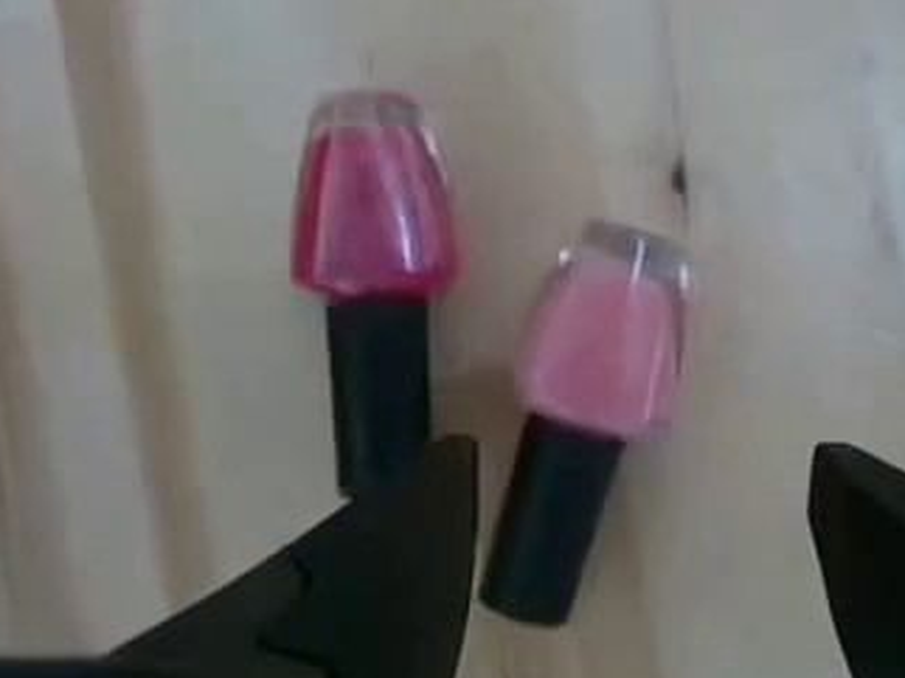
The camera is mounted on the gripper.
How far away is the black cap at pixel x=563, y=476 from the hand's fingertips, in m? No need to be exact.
0.04 m.
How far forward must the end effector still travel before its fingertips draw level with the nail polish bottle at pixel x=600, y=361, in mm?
41 mm.
